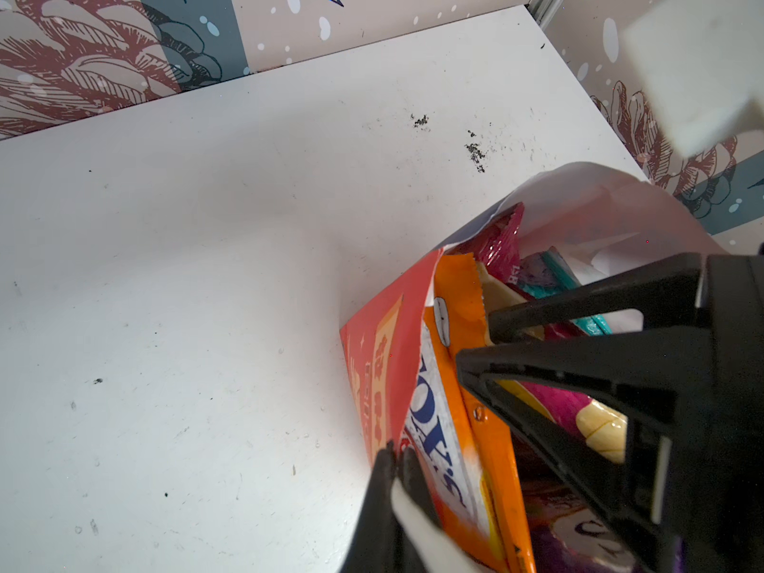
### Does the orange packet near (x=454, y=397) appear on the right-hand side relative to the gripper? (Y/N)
Y.

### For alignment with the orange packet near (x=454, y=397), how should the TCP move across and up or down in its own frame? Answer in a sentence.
Aligning the claw with the orange packet near (x=454, y=397) in the tool frame takes 1.1 inches to the right and 0.8 inches down.

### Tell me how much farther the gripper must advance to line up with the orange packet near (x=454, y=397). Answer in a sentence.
The fingertips would come level with the orange packet near (x=454, y=397) after a forward move of 1.8 inches.

